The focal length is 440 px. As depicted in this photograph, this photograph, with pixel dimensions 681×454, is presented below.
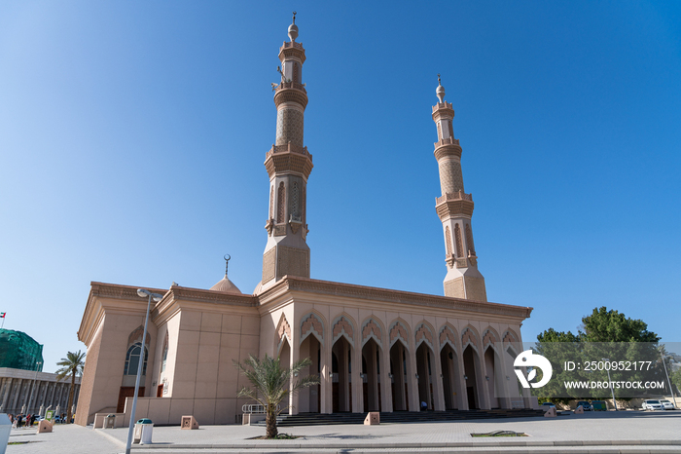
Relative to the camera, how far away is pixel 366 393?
1022 inches

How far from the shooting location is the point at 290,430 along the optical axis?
57.6ft

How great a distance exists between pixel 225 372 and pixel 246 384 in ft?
4.37

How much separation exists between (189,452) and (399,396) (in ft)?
56.9

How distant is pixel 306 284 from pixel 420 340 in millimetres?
7999

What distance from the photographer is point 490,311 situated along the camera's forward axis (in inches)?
1123

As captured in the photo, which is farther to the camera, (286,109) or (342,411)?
(286,109)

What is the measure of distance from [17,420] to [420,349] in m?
28.9

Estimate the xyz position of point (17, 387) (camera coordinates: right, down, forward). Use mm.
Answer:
(-44673, 22168, 60938)

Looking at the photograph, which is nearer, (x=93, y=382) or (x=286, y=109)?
(x=93, y=382)

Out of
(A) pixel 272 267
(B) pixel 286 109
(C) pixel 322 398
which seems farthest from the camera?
(B) pixel 286 109

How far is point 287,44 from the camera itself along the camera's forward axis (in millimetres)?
33812

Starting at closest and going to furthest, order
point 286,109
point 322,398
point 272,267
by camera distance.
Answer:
point 322,398 → point 272,267 → point 286,109

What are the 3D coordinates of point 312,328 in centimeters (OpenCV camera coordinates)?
(-140, 513, 2220)

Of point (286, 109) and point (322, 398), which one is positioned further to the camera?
point (286, 109)

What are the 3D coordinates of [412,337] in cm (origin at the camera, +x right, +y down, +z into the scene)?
(409, 631, 2514)

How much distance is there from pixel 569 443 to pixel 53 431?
23426 mm

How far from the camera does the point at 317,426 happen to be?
1934 cm

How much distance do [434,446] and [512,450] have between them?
1935 millimetres

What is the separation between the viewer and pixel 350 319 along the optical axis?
926 inches

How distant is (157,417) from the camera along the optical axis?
68.4 ft

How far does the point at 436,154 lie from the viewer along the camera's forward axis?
37344mm

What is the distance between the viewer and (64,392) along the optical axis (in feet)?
245
